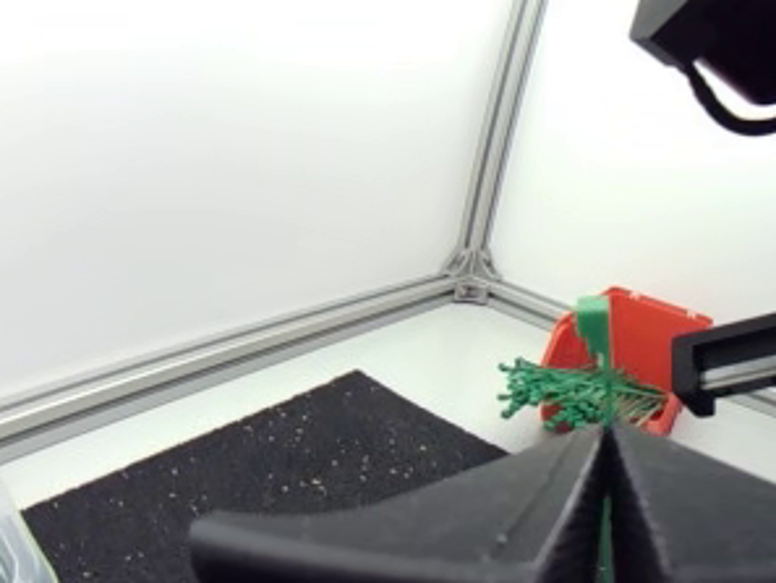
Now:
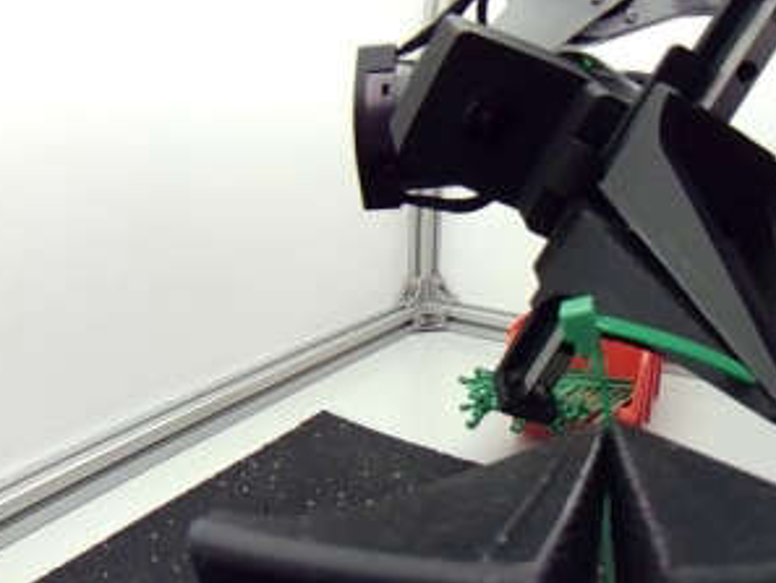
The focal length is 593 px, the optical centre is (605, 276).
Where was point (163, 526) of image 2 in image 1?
[185, 463]
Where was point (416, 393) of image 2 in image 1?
[449, 365]
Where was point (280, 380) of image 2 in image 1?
[317, 331]
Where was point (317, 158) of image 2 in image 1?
[389, 118]
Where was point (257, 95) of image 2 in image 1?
[340, 48]
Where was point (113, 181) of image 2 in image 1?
[184, 114]
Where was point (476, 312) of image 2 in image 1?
[516, 292]
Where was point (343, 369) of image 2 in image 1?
[379, 330]
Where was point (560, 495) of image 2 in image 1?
on the gripper
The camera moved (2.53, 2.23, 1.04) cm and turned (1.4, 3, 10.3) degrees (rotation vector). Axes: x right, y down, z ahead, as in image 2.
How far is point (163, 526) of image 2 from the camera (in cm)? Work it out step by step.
Match in image 1: (185, 463)
Lens distortion: too large to triangulate
Estimated depth ≈ 34.7 cm
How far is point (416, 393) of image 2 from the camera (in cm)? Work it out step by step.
Match in image 1: (449, 365)
Lens distortion: too large to triangulate
Estimated depth ≈ 69.8 cm
